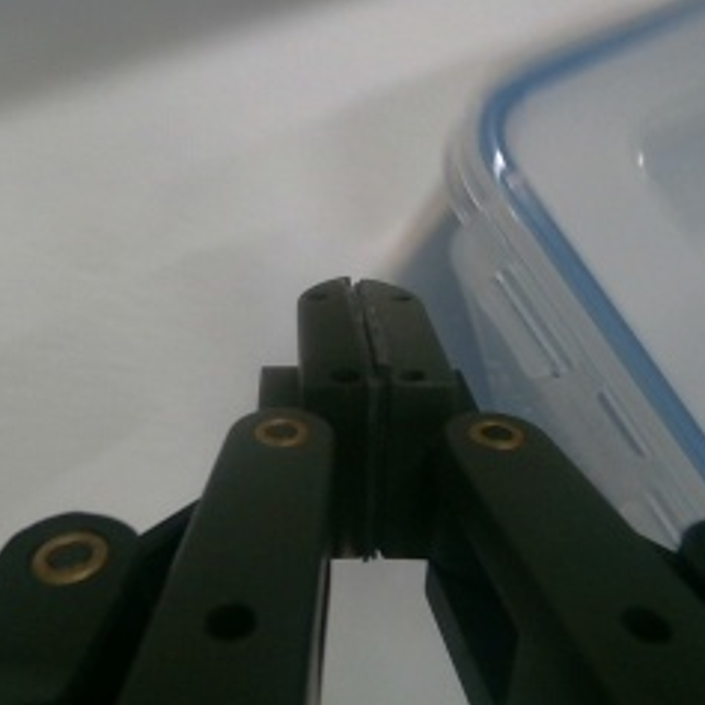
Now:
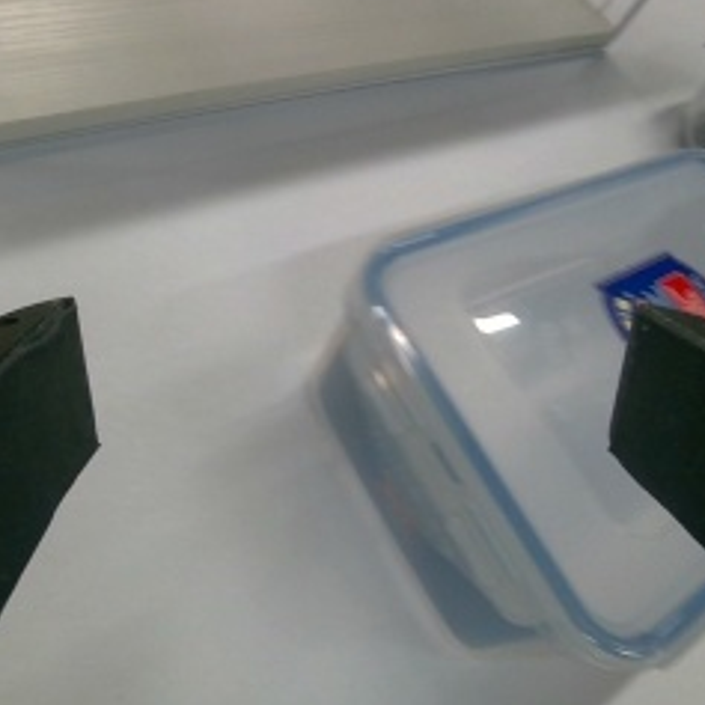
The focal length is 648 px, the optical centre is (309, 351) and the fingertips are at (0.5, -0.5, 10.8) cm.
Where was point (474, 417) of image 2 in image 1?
[656, 340]
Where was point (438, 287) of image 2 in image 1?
[595, 133]
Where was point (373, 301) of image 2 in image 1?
[493, 164]
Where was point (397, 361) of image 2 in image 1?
[534, 265]
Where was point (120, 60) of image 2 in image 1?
out of view
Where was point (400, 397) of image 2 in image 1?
[541, 319]
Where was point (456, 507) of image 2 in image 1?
[635, 487]
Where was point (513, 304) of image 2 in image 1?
out of view
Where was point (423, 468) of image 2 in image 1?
[583, 430]
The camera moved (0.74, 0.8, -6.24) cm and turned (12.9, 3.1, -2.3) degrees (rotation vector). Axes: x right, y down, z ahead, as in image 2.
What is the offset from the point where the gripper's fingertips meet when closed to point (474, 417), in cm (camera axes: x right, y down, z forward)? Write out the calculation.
In image 1: (656, 340)
Lens distortion: small
Corrected for the turn = (656, 340) rotated by (-12.9, -3.1, 2.3) degrees = (617, 500)
Shift in x = 617 - 474 = 143 px
Pixels from centre = 617 - 309 = 308 px
Depth = (focal length * move right - pixels from centre * move ahead) / shift = (648 * 0.74 - 308 * (-6.24)) / 143 = (479.52 - (-1921.92)) / 143 = 2401.44 / 143 = 16.8 cm
Right of the camera = (x - centre x) * depth / focal length = (474 - 309) * 16.8 / 648 = 4.3 cm
Down from the camera = (y - centre y) * depth / focal length = (417 - 351) * 16.8 / 648 = 1.7 cm
From the fingertips = (right, down, depth) - fingertips = (4.3, 1.7, 16.8) - (0.5, -0.5, 10.8) = (3.8, 2.2, 6.0) cm
Between the fingers? no
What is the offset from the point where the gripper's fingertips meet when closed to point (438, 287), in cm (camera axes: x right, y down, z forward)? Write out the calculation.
In image 1: (595, 133)
Lens distortion: small
Corrected for the turn = (595, 133) rotated by (-12.9, -3.1, 2.3) degrees = (547, 299)
Shift in x = 547 - 438 = 109 px
Pixels from centre = 547 - 309 = 238 px
Depth = (focal length * move right - pixels from centre * move ahead) / shift = (648 * 0.74 - 238 * (-6.24)) / 109 = (479.52 - (-1485.12)) / 109 = 1964.64 / 109 = 18.0 cm
Right of the camera = (x - centre x) * depth / focal length = (438 - 309) * 18.0 / 648 = 3.6 cm
Down from the camera = (y - centre y) * depth / focal length = (287 - 351) * 18.0 / 648 = -1.8 cm
From the fingertips = (right, down, depth) - fingertips = (3.6, -1.8, 18.0) - (0.5, -0.5, 10.8) = (3.1, -1.3, 7.2) cm
Between the fingers? no
